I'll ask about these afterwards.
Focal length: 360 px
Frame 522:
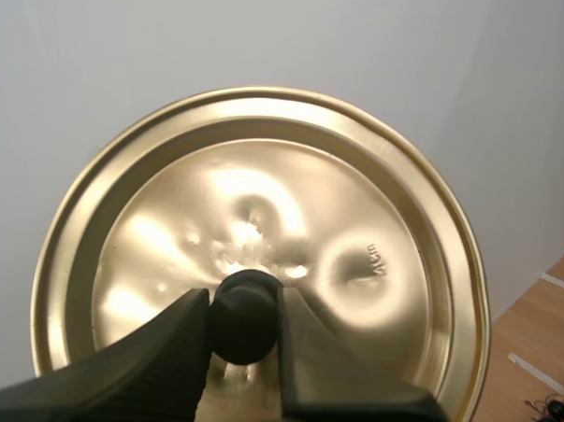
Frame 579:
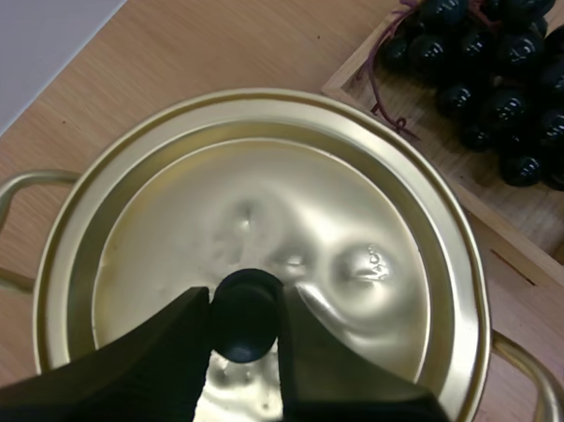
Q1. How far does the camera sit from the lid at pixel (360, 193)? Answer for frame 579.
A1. around 5.5 inches

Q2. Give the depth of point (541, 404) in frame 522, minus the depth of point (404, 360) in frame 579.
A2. 13.8 inches

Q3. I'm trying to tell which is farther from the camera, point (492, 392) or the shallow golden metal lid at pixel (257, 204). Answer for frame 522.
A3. point (492, 392)

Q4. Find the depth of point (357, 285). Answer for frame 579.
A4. around 5.3 inches

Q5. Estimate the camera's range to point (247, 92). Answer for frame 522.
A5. around 5.6 inches

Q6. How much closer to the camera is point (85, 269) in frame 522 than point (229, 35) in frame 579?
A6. 3.4 inches

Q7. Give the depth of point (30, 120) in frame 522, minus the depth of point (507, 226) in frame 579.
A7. 3.7 inches

